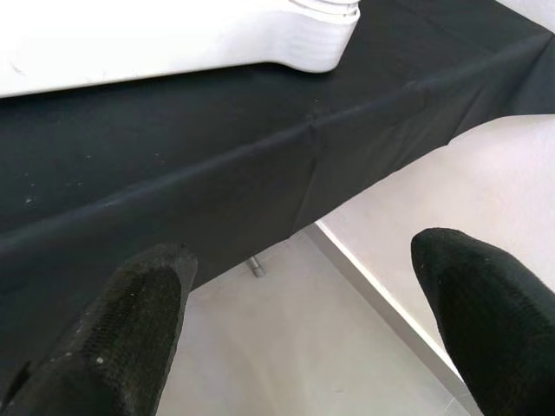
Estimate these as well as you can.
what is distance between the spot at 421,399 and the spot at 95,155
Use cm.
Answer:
94.0 centimeters
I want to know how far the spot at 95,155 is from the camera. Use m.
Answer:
0.178 meters
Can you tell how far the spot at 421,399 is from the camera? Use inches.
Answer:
33.6 inches
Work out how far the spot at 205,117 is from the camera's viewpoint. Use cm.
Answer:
21.3 centimeters
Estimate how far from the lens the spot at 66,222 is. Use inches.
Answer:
6.2 inches
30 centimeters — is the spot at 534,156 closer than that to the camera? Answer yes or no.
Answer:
no
